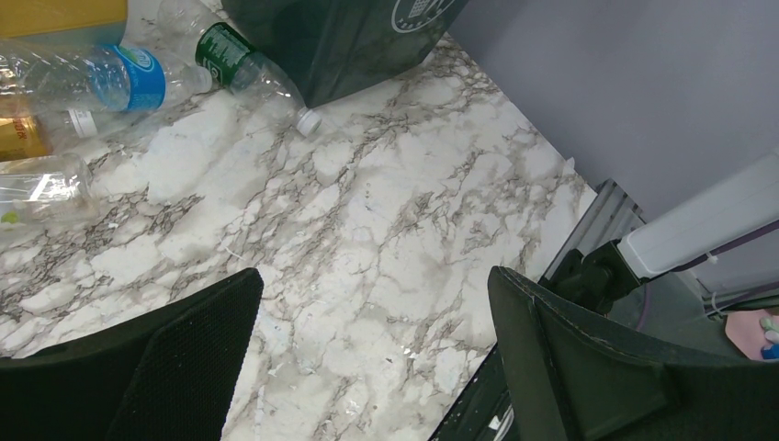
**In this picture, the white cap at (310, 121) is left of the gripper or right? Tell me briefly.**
It's left for the white cap at (310, 121).

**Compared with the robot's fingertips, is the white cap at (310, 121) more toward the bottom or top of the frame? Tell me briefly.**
The white cap at (310, 121) is nearer the top of the frame than the robot's fingertips.

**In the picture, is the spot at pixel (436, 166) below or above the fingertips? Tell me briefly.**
The spot at pixel (436, 166) appears above the fingertips in the picture.

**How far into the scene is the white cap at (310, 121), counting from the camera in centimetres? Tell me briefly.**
It's about 50.3 cm away.

